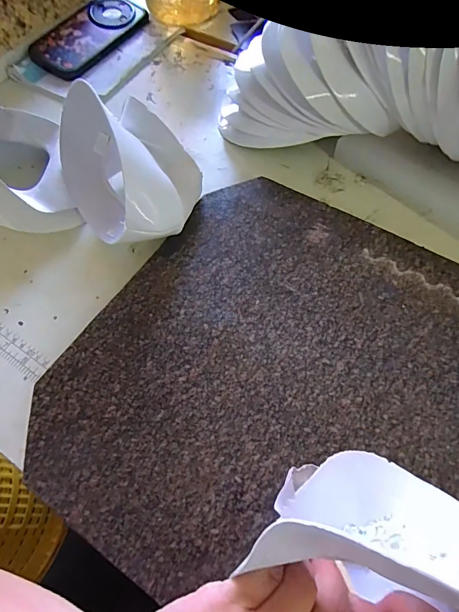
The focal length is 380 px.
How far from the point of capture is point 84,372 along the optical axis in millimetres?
306

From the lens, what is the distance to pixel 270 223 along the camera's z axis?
0.370 metres

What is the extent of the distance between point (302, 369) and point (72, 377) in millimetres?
184

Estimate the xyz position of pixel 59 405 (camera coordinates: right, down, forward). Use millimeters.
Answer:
(-132, 77, 295)

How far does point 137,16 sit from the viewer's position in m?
0.561

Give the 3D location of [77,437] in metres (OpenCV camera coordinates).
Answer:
(-0.113, 0.098, 0.283)

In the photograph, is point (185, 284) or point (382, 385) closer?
point (382, 385)

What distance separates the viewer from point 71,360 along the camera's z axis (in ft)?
1.021

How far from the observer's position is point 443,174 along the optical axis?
1.247 feet

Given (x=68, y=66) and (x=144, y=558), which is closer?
(x=144, y=558)

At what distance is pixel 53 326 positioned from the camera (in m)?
0.349

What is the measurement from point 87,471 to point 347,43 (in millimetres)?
408

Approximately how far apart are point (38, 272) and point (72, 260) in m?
0.035

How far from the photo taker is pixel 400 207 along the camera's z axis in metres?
0.391

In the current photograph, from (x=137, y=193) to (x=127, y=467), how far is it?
0.703 ft

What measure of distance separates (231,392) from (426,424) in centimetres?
14.3

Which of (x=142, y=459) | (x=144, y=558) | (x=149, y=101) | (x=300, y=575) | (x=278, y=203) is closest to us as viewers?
(x=300, y=575)

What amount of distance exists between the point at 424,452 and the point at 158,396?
0.644 ft

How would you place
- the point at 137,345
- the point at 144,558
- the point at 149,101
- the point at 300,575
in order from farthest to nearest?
1. the point at 149,101
2. the point at 137,345
3. the point at 144,558
4. the point at 300,575

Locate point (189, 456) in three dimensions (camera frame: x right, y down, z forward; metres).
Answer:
(-0.029, 0.108, 0.274)

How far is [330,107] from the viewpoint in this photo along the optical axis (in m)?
0.368

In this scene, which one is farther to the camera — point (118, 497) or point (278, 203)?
point (278, 203)

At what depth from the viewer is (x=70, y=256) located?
0.384m
